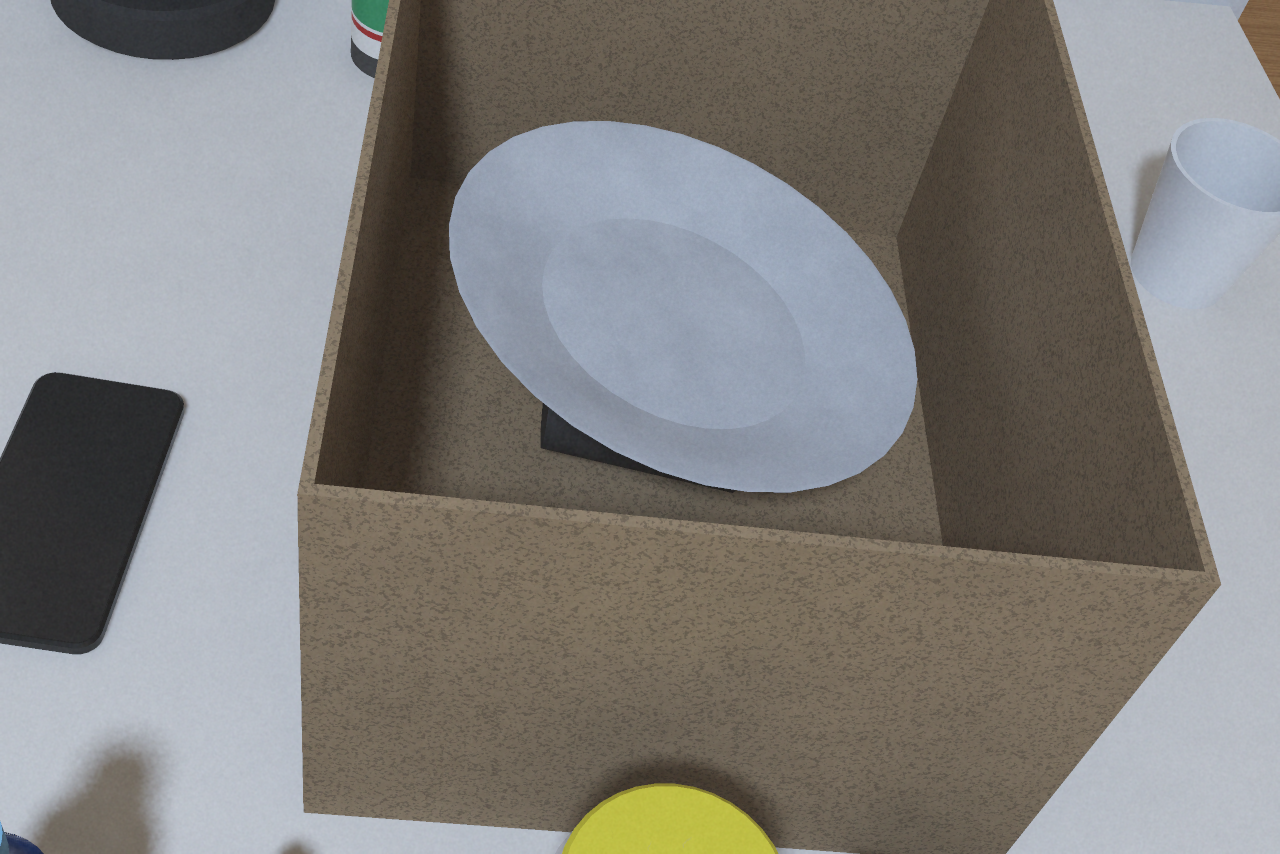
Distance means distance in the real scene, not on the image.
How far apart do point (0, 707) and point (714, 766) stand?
11.86 inches

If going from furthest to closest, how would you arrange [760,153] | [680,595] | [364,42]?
[364,42], [760,153], [680,595]

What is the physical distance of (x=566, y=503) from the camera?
0.755 metres

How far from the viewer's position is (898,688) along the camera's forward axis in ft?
1.825

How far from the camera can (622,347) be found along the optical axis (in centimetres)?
69.0

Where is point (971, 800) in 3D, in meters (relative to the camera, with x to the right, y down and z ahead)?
(0.135, 0.152, 0.624)

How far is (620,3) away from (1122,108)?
425 mm

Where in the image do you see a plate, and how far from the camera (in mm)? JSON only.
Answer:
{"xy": [682, 306], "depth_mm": 724}

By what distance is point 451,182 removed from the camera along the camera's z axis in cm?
89.1

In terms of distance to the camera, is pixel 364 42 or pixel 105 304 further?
pixel 364 42

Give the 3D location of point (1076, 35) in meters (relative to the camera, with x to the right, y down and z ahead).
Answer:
(0.313, -0.281, 1.099)

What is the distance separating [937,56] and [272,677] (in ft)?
1.540

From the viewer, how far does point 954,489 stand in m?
0.767

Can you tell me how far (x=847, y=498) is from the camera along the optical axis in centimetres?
78.6

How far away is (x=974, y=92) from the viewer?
802mm

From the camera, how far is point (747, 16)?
80.2cm

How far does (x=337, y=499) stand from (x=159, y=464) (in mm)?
288

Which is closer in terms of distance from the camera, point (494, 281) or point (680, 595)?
point (680, 595)
